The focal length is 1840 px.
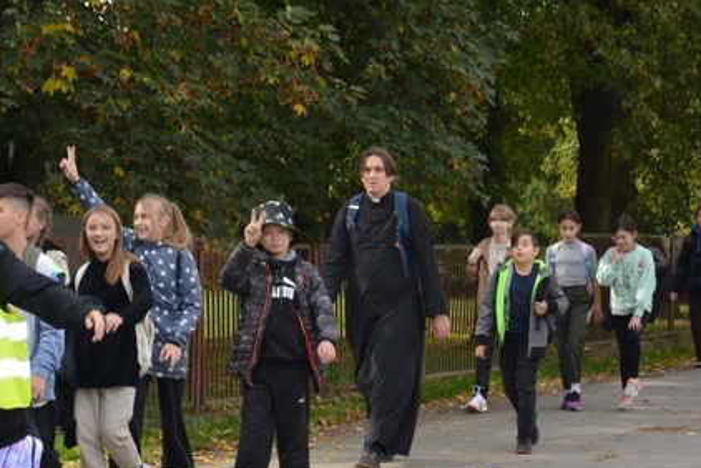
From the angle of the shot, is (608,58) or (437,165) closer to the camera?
(437,165)

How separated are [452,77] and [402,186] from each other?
1.39 meters

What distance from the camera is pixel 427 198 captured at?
71.1ft

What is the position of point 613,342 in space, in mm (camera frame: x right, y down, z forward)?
(3689, 1525, 25761)

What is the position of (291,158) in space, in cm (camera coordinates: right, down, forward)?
(-68, -87, 2123)

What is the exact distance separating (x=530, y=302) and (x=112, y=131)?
19.1ft

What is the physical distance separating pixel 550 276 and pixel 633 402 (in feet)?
11.5

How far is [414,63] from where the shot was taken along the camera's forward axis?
2182cm

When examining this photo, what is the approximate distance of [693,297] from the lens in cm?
2217

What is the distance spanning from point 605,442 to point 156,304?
4558 mm

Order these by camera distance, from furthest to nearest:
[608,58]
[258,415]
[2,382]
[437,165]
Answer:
1. [608,58]
2. [437,165]
3. [258,415]
4. [2,382]

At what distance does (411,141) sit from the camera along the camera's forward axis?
2114 cm

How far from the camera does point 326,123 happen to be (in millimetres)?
20693

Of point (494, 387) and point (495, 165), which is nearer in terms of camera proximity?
point (494, 387)

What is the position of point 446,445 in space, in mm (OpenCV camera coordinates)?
(715, 1584, 13722)

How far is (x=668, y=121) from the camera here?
32.7 metres

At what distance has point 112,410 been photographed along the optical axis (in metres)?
9.82

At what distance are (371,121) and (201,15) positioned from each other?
3.37 metres

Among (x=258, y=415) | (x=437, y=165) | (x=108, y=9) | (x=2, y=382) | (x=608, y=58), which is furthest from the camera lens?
(x=608, y=58)

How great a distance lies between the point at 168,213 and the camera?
34.6ft

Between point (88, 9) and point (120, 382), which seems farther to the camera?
point (88, 9)

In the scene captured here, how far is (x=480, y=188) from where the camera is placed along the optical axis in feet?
72.8

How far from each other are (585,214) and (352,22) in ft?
30.8
